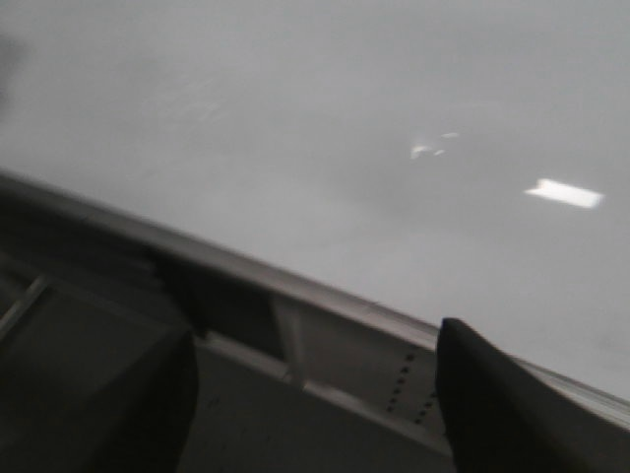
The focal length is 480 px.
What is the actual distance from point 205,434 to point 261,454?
13.7 centimetres

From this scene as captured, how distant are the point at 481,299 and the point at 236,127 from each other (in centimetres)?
20.7

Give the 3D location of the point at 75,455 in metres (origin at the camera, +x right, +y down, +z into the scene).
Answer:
(-0.032, 0.031, 0.065)

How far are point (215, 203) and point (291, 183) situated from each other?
6.6 cm

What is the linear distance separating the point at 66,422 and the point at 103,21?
36.0cm

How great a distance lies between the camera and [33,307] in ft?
4.160

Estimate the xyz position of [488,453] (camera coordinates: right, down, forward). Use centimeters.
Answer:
(3.1, 4.1, 8.7)

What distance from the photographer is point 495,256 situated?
310 mm

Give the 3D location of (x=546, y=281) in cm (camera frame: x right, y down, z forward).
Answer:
(14.3, 3.4, 30.4)

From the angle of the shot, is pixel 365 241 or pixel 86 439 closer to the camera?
pixel 86 439

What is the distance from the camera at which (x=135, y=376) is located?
88mm

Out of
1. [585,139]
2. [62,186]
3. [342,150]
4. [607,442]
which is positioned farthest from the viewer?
[62,186]

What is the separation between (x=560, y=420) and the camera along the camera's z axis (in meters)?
0.074

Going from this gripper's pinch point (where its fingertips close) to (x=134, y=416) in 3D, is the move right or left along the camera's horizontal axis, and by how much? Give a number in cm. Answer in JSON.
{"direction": "left", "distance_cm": 3.0}

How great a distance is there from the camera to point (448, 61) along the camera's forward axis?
0.293 meters

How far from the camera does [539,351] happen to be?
31.5cm

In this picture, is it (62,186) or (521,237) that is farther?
(62,186)

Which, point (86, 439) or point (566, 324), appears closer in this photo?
point (86, 439)

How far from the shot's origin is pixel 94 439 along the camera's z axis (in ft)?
0.226

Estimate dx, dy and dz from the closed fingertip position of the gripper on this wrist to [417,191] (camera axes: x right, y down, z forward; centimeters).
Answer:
(6.4, -5.5, 20.0)

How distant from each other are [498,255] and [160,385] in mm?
264

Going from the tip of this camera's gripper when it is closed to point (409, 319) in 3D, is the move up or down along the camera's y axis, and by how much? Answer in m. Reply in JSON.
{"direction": "down", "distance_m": 0.034}

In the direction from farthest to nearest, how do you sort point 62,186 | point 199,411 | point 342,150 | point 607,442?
1. point 199,411
2. point 62,186
3. point 342,150
4. point 607,442

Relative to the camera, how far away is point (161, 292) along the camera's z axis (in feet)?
1.973

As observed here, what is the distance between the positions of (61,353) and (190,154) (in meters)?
1.094

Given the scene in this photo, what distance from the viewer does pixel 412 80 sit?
11.88 inches

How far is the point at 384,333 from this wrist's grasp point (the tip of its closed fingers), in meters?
0.236
